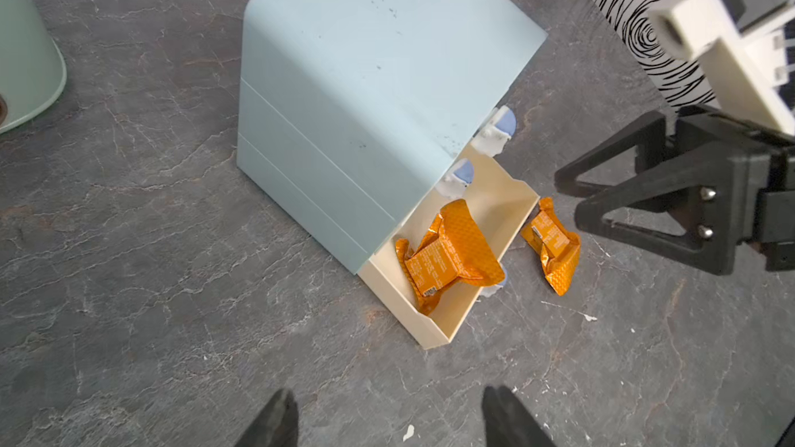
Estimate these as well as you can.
Prompt: Is the orange cookie packet at (454, 257) positioned to the left or right of the gripper in this frame? Tell me briefly.
Response: Looks like right.

Prompt: If we only count the gripper's forward direction, how far is the orange cookie packet at (454, 257) from the fingertips, in m? Tell me briefly.
Response: Approx. 0.186 meters.

